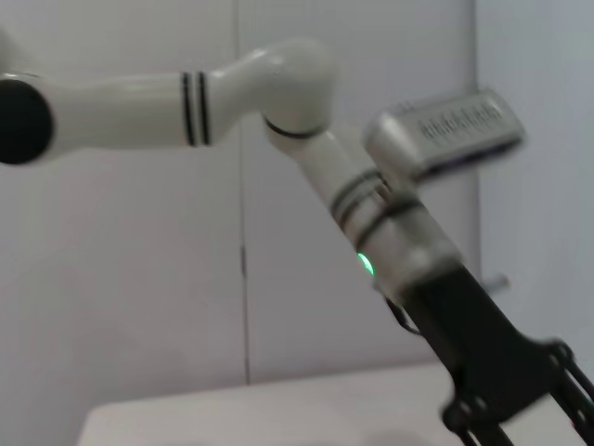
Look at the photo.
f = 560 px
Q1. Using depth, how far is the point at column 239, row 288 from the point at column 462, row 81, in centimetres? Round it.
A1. 45

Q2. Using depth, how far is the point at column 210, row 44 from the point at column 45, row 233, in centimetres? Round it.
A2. 33

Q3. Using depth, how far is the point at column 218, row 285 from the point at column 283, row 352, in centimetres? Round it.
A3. 14

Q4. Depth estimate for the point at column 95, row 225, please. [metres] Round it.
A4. 0.75

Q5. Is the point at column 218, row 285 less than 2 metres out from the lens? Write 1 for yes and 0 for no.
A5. 1

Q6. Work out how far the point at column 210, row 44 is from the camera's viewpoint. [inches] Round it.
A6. 30

